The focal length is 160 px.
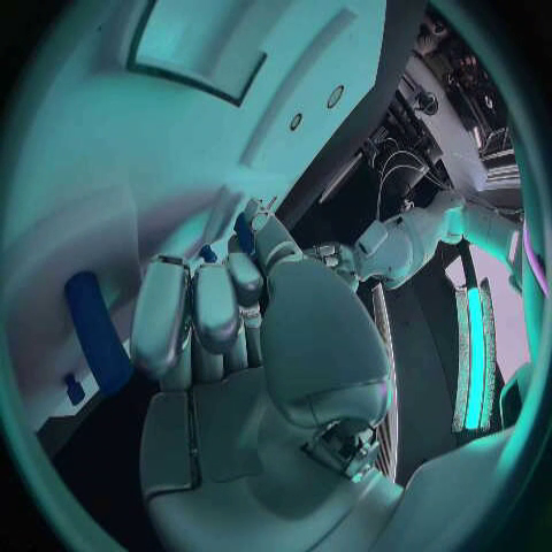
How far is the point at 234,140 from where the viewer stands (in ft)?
0.26

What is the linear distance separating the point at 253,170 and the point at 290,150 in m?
0.04

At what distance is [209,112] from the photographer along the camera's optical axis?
0.05 metres

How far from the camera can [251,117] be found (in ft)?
0.24

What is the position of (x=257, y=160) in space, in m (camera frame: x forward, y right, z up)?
(0.102, -0.011, 0.068)

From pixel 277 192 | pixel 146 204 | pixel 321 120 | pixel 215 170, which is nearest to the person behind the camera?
pixel 146 204

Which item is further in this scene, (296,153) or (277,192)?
(277,192)

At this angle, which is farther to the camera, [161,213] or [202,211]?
[202,211]

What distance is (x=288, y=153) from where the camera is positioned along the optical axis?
5.05 inches

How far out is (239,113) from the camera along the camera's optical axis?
65 millimetres

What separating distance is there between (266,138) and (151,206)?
0.257ft

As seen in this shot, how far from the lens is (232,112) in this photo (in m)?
0.06

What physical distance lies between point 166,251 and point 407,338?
2.11m

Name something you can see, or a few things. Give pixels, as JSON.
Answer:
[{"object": "blue cylinder", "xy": [98, 334]}]

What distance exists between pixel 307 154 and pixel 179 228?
6.27 inches

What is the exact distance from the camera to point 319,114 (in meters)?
0.11

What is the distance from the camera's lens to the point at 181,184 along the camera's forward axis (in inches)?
2.80

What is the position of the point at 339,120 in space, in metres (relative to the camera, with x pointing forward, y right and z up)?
(0.141, 0.082, 0.150)
